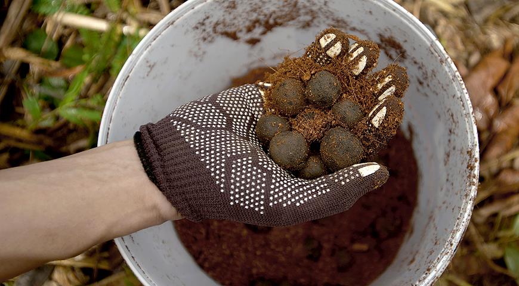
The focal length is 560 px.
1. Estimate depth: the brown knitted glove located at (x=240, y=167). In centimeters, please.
41.8 centimeters
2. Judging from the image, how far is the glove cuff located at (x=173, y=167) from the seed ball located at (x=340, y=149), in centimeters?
12.5 centimeters
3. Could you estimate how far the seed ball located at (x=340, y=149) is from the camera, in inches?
16.4 inches
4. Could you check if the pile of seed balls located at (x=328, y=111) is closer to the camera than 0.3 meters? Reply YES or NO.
NO
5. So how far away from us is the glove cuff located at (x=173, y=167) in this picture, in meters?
0.421 meters
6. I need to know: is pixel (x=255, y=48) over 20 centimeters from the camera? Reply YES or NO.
YES
